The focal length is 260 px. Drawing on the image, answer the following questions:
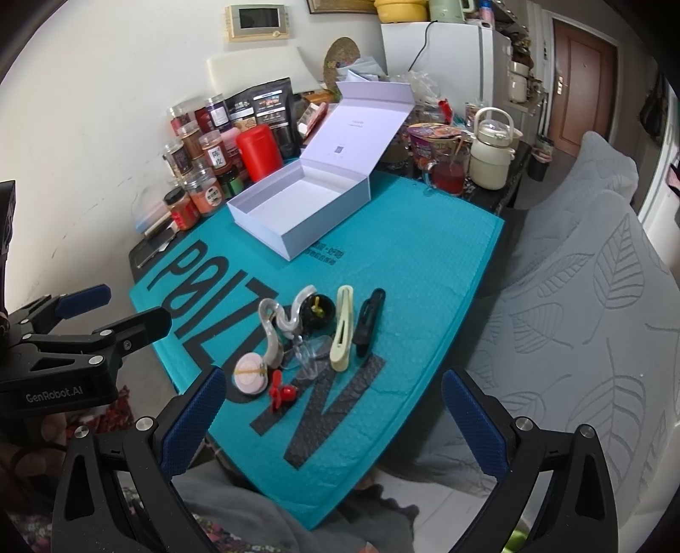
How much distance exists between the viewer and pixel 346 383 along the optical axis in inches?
12.05

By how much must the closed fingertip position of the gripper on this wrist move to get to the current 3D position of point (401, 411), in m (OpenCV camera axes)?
(0.075, 0.100, 0.139)

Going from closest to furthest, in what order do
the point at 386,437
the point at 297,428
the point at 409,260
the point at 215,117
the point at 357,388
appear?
1. the point at 386,437
2. the point at 297,428
3. the point at 357,388
4. the point at 409,260
5. the point at 215,117

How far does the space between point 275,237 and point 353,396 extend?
286 mm

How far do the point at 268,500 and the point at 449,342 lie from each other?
0.938 ft

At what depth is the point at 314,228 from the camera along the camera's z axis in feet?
1.490

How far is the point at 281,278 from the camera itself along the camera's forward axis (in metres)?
0.430

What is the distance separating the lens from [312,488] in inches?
8.76

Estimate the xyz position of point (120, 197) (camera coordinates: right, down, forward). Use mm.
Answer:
(-628, -275, 545)

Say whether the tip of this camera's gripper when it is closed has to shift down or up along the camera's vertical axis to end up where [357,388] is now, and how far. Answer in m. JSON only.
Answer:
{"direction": "down", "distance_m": 0.081}

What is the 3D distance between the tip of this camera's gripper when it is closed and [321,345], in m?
0.213

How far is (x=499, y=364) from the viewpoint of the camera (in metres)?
0.333

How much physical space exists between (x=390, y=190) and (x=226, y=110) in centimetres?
51.2

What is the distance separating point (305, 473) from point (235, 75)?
98.4 cm

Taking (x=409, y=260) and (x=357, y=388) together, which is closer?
(x=357, y=388)

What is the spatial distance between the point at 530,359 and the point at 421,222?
0.302 m

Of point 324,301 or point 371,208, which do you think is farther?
point 371,208

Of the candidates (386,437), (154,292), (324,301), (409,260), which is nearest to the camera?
(386,437)

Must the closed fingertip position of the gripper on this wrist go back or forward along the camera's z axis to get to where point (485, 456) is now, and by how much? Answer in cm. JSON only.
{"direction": "back", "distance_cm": 6.6}

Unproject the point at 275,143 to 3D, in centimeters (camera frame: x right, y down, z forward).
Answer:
(-15.8, -39.7, 61.8)

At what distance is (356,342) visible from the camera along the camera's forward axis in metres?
0.301

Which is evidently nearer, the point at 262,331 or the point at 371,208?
the point at 262,331

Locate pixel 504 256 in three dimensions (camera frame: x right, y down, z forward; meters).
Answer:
(0.507, -0.102, 0.656)

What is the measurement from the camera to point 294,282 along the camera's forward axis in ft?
1.381

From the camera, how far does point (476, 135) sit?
437 millimetres

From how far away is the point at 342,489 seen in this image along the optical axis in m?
0.218

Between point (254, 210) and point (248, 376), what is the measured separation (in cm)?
40.5
